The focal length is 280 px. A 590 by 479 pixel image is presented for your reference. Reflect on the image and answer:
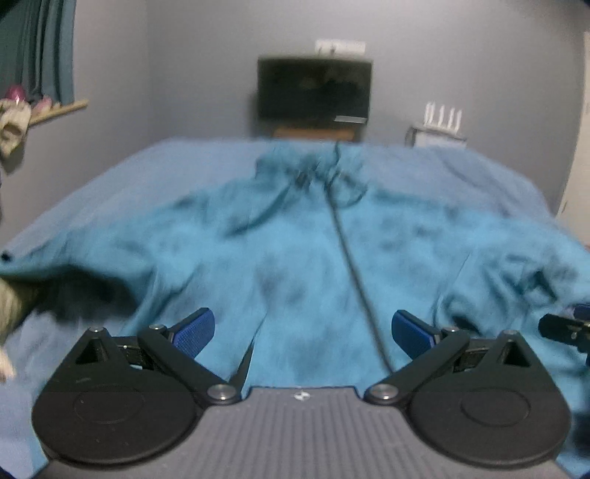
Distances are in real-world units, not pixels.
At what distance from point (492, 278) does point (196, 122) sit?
8.067ft

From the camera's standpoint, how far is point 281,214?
54.0cm

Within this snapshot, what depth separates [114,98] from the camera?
1.662 metres

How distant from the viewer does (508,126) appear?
1697 mm

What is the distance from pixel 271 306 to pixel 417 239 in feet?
0.999

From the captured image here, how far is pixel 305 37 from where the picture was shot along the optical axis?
169.2 cm

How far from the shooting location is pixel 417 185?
771mm

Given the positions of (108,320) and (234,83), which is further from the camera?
(234,83)

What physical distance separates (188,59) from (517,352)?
8.755ft

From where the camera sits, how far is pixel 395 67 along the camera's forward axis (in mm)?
1703

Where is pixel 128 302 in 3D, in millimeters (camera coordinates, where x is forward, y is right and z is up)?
(333, -244, -76)

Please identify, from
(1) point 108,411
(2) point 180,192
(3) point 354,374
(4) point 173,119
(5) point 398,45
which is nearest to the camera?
(1) point 108,411

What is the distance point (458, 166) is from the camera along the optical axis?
3.030ft

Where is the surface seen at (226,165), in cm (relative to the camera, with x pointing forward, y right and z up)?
(86.8, -24.5, 27.5)

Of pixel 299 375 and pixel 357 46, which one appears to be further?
pixel 357 46

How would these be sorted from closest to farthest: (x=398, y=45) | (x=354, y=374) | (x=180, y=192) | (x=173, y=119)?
(x=354, y=374) < (x=180, y=192) < (x=398, y=45) < (x=173, y=119)

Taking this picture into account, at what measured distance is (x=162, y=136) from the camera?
7.357 ft

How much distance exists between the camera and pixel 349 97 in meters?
1.832

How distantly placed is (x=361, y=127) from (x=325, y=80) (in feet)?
1.540

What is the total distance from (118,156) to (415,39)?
101.45 inches

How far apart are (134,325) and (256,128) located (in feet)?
7.273

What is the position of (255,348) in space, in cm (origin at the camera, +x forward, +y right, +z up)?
(30.5, -5.2, -11.5)

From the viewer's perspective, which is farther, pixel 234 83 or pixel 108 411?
pixel 234 83
